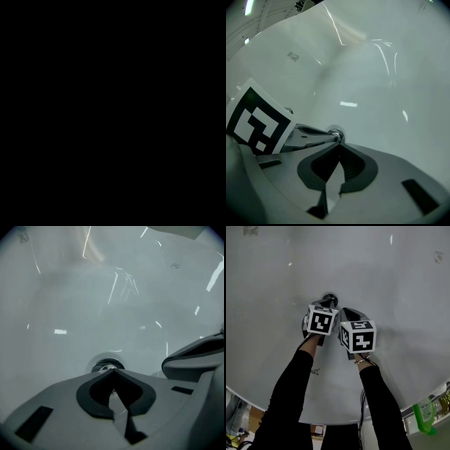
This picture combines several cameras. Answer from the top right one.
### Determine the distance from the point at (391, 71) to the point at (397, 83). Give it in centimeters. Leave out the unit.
5.7

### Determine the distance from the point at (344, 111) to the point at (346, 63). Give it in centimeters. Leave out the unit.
27.2

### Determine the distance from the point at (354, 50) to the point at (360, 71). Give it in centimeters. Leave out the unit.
24.7

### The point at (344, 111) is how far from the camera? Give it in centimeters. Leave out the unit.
21.1

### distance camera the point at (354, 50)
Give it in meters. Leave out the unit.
0.326

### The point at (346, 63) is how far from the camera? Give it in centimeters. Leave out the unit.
30.3

